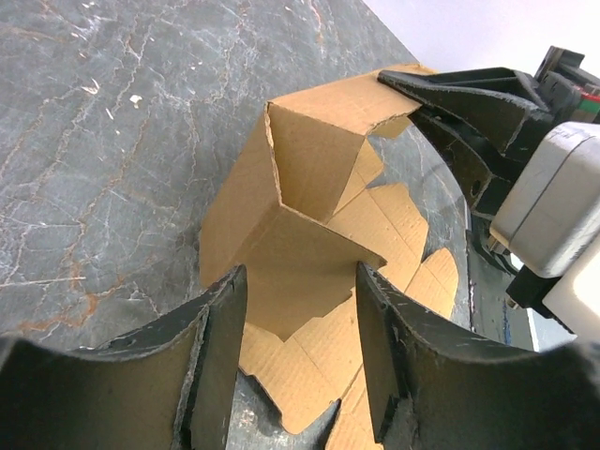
<question>what is distance of pixel (532, 61) to the camera</question>
<answer>63.7 cm.</answer>
<question>How far does pixel (102, 301) lie from the point of view of this shot?</question>
<answer>17.1 cm.</answer>
<question>Taking depth into account, what's the distance between pixel (554, 155) and pixel (402, 358)?</question>
<answer>7.4 cm.</answer>
<question>Given pixel (402, 358) and pixel (236, 214), return the one farther from the camera.</question>
<answer>Pixel (236, 214).</answer>
<question>Quick one: pixel (142, 103) or pixel (146, 254), which is farther out from the camera?</question>
<answer>Pixel (142, 103).</answer>
<question>So how far away from us is pixel (554, 155) in this picture?</question>
<answer>10.2 cm.</answer>
<question>Please compute the straight-line distance between pixel (102, 301) and pixel (236, 214).</question>
<answer>7.7 cm.</answer>
<question>How distant is pixel (142, 103) from pixel (532, 61)?</question>
<answer>67.6 cm.</answer>
